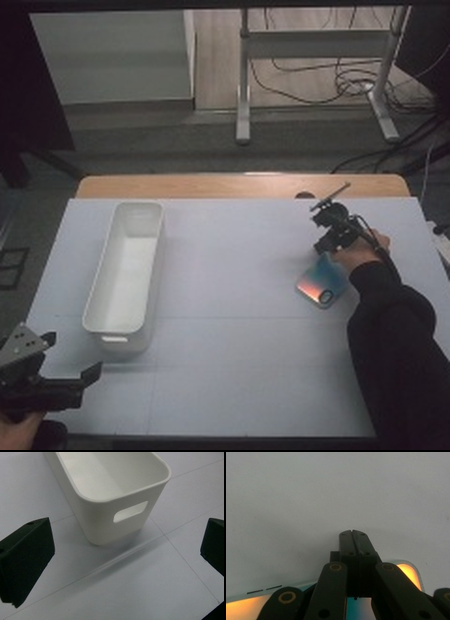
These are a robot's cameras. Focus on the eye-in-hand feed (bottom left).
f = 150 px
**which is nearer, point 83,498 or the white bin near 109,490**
point 83,498

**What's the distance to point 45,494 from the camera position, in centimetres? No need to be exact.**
25 cm

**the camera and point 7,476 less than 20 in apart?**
yes

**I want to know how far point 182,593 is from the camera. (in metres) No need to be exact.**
0.18 m

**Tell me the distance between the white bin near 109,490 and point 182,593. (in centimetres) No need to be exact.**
19 cm

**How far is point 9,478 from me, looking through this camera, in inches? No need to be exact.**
10 in

